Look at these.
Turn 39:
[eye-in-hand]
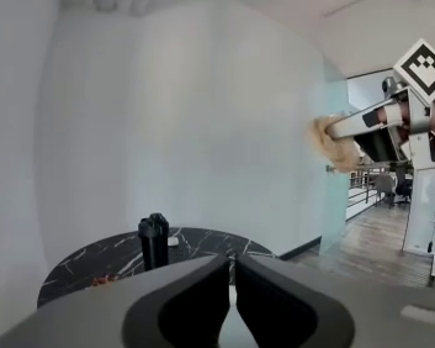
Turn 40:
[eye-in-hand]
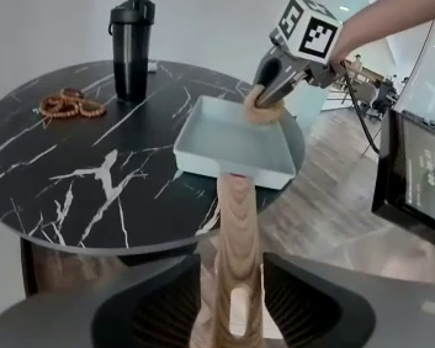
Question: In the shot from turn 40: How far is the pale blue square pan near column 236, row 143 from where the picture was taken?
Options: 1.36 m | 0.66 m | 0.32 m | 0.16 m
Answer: 0.32 m

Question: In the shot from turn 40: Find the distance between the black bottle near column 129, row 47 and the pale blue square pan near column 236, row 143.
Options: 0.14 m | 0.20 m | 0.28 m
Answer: 0.28 m

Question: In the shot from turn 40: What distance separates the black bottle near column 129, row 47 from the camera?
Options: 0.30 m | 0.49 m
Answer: 0.30 m

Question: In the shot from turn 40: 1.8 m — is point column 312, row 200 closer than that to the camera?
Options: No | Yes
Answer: Yes

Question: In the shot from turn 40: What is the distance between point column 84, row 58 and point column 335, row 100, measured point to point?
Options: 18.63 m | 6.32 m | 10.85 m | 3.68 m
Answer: 3.68 m

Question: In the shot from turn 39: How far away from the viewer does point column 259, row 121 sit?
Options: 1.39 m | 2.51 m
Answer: 1.39 m

